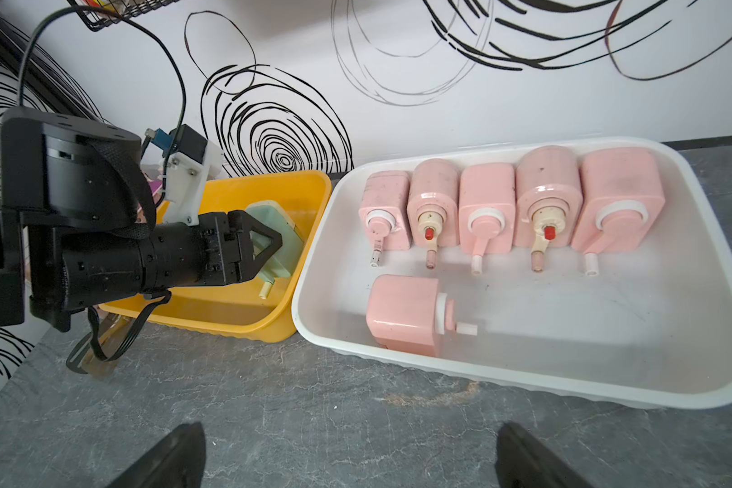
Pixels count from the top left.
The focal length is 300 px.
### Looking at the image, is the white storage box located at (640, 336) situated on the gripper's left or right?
right

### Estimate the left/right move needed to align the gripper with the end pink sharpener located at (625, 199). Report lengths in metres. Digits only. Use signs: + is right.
+0.236

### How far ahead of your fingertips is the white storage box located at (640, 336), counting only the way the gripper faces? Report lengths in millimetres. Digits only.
153

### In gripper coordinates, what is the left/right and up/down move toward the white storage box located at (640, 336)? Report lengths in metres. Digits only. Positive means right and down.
+0.256, +0.085

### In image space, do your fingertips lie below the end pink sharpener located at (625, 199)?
yes

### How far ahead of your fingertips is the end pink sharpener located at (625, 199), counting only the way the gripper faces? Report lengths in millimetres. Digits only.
196

